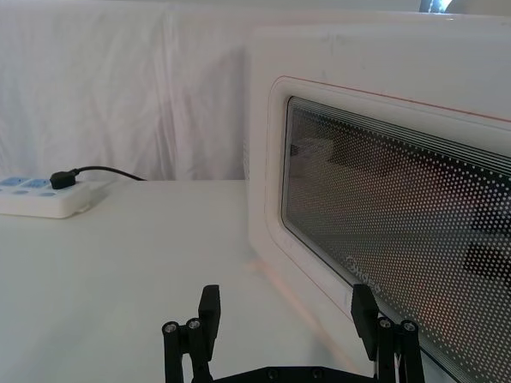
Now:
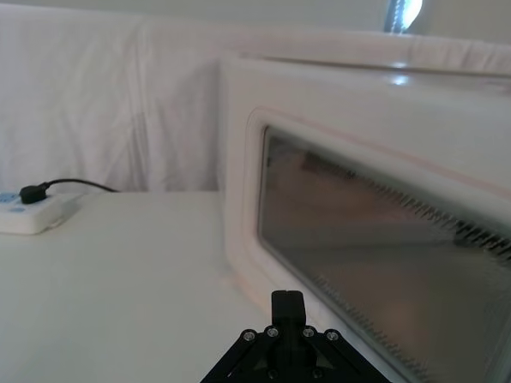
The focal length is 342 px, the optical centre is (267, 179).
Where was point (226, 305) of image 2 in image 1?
[249, 291]
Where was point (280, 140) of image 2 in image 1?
[305, 110]
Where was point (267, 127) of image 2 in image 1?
[291, 97]
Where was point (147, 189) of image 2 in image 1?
[174, 179]
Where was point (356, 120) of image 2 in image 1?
[388, 75]
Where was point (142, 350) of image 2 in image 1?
[160, 332]
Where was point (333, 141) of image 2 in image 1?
[361, 103]
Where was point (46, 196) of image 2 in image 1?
[76, 182]
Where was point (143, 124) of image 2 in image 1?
[170, 113]
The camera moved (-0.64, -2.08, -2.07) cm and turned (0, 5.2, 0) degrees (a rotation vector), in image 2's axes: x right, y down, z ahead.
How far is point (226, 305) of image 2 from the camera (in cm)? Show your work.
Same point in image 1: (249, 291)
Lens distortion: small
With the camera's turn undone = (249, 291) rotated by (0, -5.2, 0) degrees = (218, 292)
Shift in y = 292 − 305 = -13 px
Pixels from centre = 292 − 179 = 113 px
Depth = (focal length × move down − pixels from centre × move ahead) / shift = (342 × (-2.08) − 113 × (-2.07)) / (-13) = (-711.36 − (-233.91)) / (-13) = -477.45 / (-13) = 36.7 cm
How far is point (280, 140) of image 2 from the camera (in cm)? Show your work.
Same point in image 1: (305, 110)
Lens distortion: small
With the camera's turn undone = (305, 110) rotated by (0, -5.2, 0) degrees = (274, 110)
Shift in y = 110 − 140 = -30 px
Pixels from centre = 110 − 179 = -69 px
Depth = (focal length × move down − pixels from centre × move ahead) / shift = (342 × (-2.08) − (-69) × (-2.07)) / (-30) = (-711.36 − 142.83) / (-30) = -854.19 / (-30) = 28.5 cm
